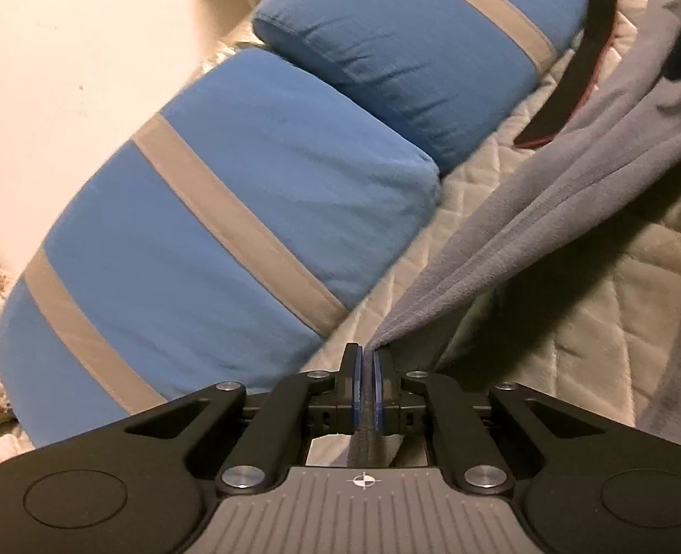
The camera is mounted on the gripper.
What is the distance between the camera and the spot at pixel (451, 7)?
38.5cm
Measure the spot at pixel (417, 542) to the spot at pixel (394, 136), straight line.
41.7cm
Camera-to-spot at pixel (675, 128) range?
14.7cm
